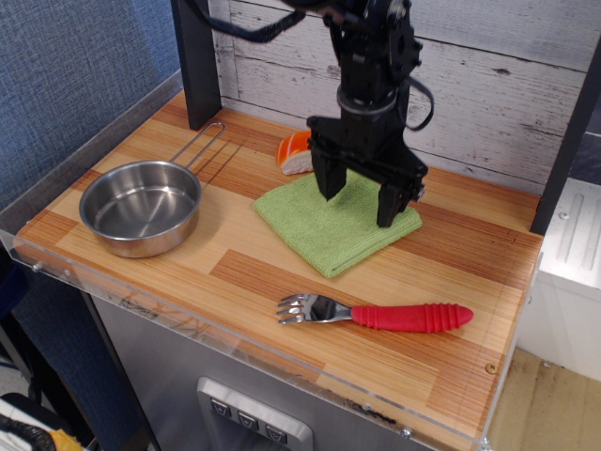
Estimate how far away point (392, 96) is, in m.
0.38
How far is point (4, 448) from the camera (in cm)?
26.8
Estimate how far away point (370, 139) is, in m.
0.40
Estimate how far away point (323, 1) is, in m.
0.28
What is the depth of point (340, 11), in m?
0.30
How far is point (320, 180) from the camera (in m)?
0.46
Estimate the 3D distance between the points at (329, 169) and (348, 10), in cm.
16.0
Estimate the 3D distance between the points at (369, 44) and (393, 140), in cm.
8.1
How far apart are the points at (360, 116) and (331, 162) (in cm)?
6.8
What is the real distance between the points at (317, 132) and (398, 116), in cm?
6.7
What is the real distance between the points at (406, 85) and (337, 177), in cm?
10.2
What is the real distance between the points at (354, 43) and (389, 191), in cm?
10.7
